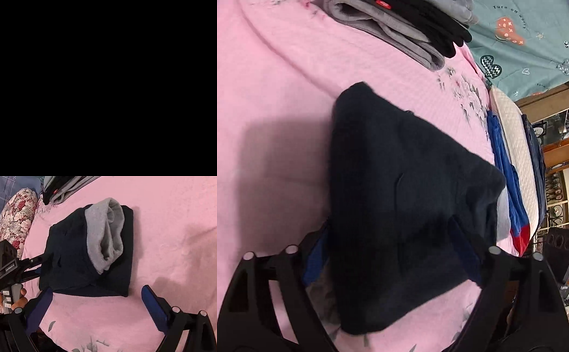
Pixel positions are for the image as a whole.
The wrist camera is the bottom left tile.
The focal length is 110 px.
Q1. The floral pillow @ (15, 223) or the surface at (104, 267), which one's closer?
A1. surface at (104, 267)

Q2. I want to know how far the surface at (173, 309) is from the camera. [mm] Just the number.
A2. 73

Q3. Tell me how far into the scene the pink bedspread @ (181, 227) sits, measured from the camera. [mm] Just the number.
A3. 140

Q4. Looking at this photo, what's the depth of the dark navy pants @ (81, 253) (mm)? Just the number.
A4. 145

Q5. How far is the dark navy pants @ (81, 253) located from the floral pillow @ (15, 223) (mm)? Just the number.
A5. 657

Q6. Give me the range from the camera to the surface at (185, 281). [mm] Just the number.
A6. 119

Q7. How far off is the surface at (14, 198) from whoever took this picture (mm)? Just the number.
A7. 463

Q8. depth of the surface at (192, 223)
[mm] Just the number.
A8. 131

